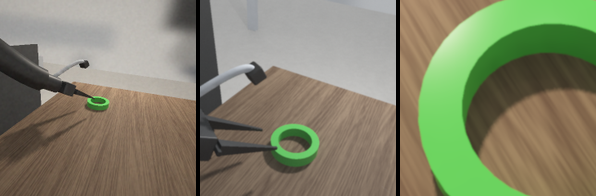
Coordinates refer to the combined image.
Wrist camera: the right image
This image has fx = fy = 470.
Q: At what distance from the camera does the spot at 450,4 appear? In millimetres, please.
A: 230 mm
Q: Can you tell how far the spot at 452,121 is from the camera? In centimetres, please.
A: 17.8 cm
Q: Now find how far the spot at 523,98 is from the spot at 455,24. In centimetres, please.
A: 4.9 cm
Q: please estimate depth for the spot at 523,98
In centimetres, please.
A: 20.9 cm
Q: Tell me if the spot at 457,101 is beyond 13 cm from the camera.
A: Yep
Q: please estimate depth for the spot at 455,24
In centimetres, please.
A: 22.5 cm
